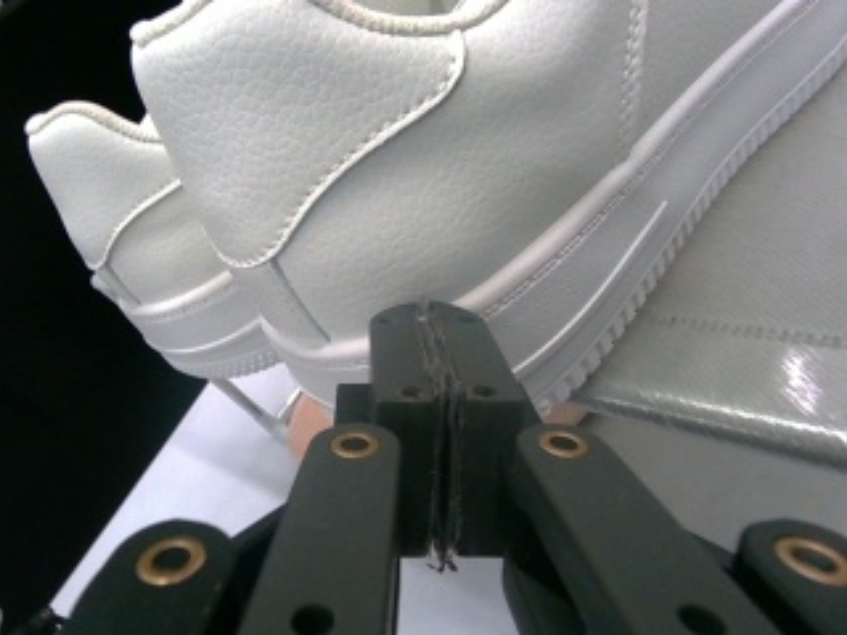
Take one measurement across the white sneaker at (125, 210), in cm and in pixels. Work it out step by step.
Physical size ≈ 9.6 cm
Endpoints: (66, 104), (219, 377)
Size in pixels = √((219 − 66)² + (377 − 104)²) = 313 px
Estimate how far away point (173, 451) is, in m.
0.534
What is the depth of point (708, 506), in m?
0.272
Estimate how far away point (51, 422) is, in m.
1.166
